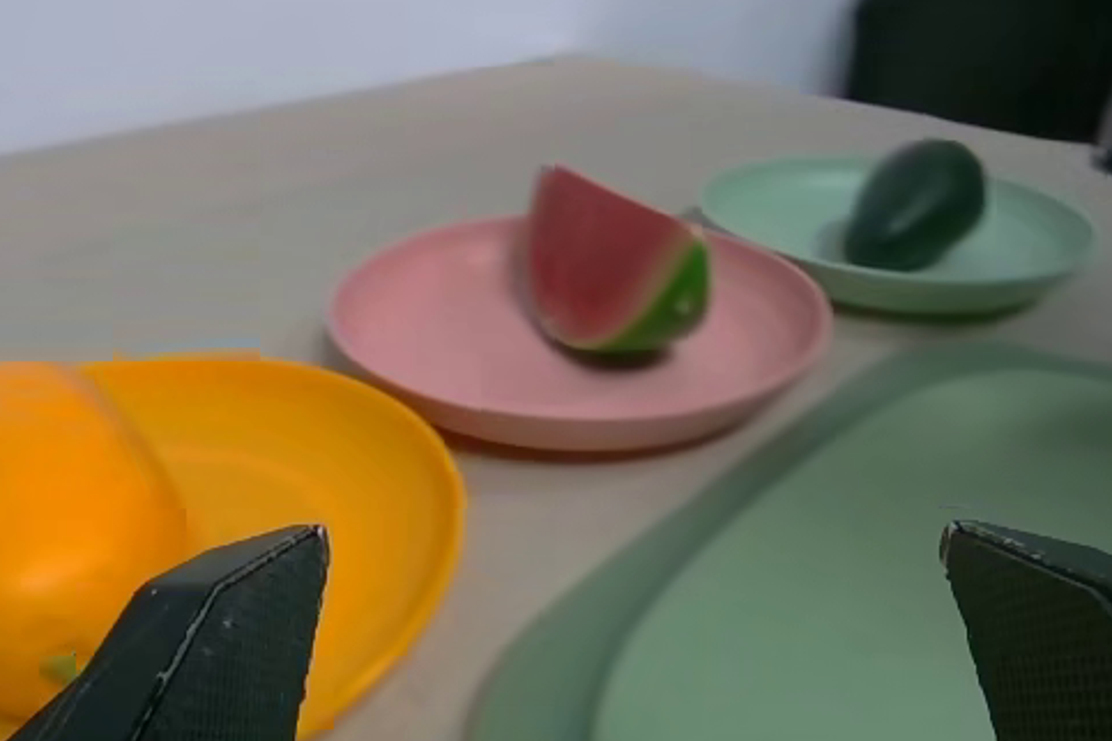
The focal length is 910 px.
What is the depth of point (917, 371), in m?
0.34
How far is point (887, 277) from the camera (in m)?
0.38
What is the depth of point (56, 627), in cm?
18.8
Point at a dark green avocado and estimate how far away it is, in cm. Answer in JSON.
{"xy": [919, 201], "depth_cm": 39.8}
